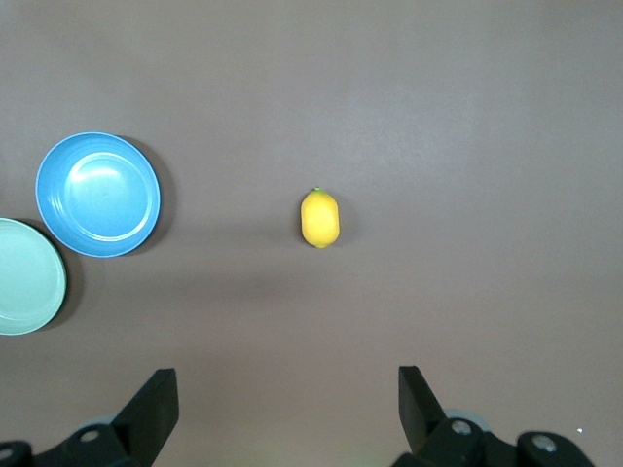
Should the robot plan a narrower path for the yellow lemon than for the blue plate located at (98, 192)?
(A) no
(B) yes
B
Would someone be mistaken to describe the blue plate located at (98, 192) as smaller than the yellow lemon?
(A) yes
(B) no
A
